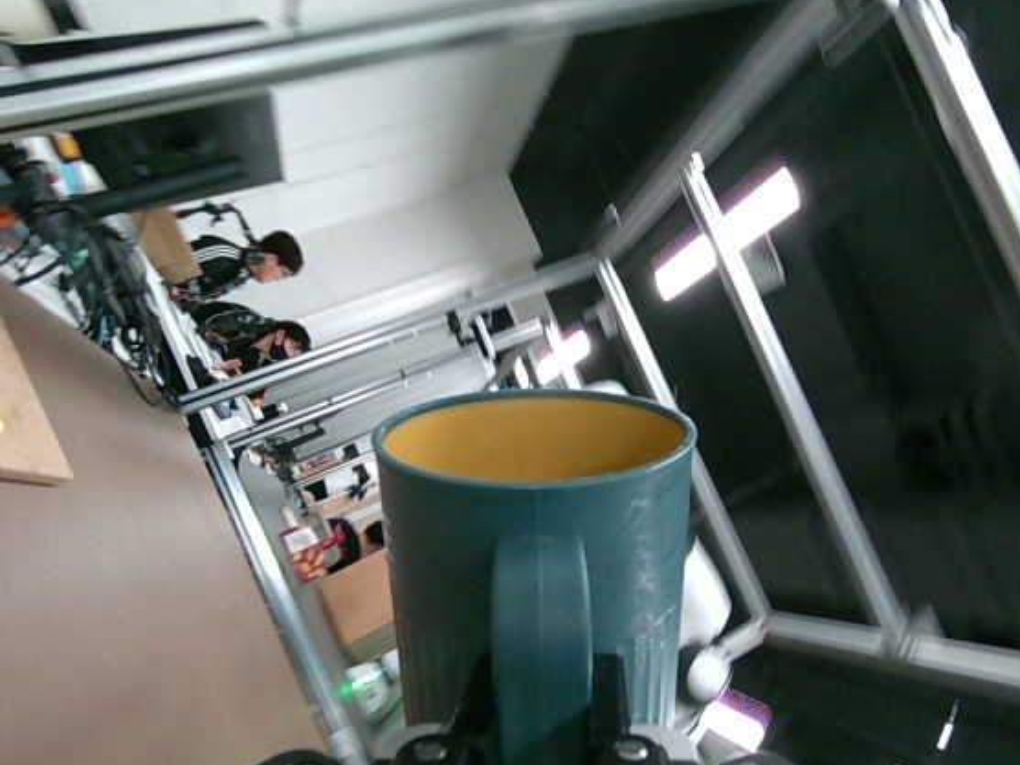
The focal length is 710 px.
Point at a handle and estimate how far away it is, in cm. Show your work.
Pixel: (540, 573)
Endpoints: (496, 697), (589, 697)
Size in pixels = 589 − 496 = 93 px
Real size ≈ 1.7 cm
Depth = focal length × real size / size in pixels = 710 × 1.7 / 93 = 13.0 cm
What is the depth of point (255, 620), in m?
1.504
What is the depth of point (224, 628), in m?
1.206
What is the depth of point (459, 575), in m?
0.146
